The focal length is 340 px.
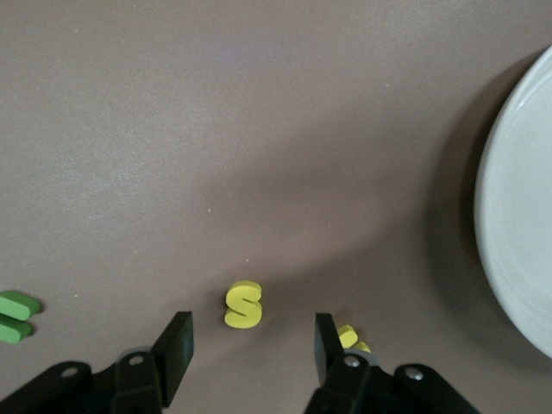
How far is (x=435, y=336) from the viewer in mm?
195

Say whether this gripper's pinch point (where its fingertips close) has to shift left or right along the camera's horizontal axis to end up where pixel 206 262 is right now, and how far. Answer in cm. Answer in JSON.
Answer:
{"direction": "left", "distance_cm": 2.9}

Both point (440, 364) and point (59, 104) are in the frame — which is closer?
point (59, 104)

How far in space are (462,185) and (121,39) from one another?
0.195m

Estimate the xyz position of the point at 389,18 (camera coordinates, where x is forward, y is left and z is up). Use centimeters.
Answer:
(17.1, -5.7, 9.8)

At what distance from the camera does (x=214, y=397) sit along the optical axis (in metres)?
0.194

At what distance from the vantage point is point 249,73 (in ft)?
0.562

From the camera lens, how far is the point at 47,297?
0.594ft

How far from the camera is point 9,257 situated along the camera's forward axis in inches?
6.97

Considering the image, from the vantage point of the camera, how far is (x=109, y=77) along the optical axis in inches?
6.61

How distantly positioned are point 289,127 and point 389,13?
0.077 metres

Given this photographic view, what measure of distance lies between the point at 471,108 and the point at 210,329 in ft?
0.619

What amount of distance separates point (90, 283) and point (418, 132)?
0.644 ft

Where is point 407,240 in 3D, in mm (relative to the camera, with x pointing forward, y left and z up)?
(187, -73, -18)

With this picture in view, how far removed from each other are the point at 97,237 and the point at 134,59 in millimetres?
95

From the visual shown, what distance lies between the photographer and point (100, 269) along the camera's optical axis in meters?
0.181

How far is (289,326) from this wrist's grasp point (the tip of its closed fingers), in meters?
0.033

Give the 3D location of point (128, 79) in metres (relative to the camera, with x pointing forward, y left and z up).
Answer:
(0.168, 0.076, 0.065)

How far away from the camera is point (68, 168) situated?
0.173 metres

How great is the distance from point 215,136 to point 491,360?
0.208 meters

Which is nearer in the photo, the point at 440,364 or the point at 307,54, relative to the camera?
the point at 307,54

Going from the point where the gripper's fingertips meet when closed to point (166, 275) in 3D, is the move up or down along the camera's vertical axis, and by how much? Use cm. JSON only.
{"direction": "up", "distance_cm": 2.3}

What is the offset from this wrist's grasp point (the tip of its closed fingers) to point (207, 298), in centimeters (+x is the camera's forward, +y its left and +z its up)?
(2.2, 2.9, 0.9)

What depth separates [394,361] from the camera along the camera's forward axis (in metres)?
0.197
